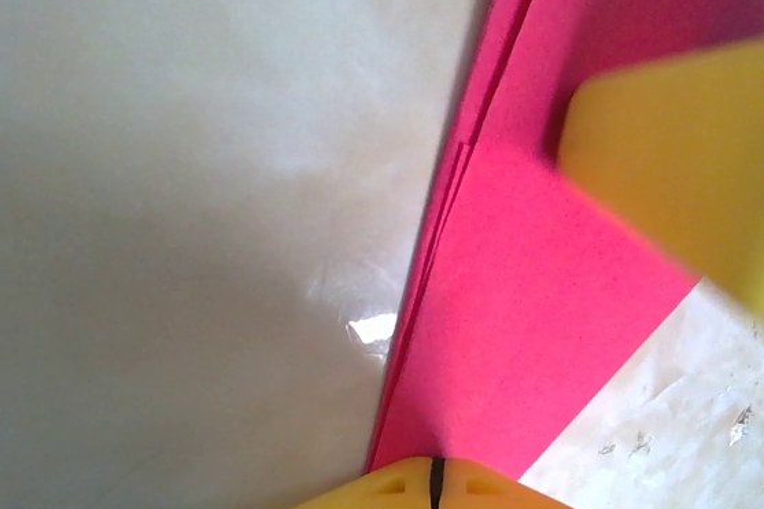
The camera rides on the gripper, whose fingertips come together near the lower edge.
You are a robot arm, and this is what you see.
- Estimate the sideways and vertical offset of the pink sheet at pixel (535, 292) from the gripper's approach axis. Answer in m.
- 0.018m to the right, 0.030m up
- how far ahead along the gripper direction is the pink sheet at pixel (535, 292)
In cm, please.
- roughly 1.7cm
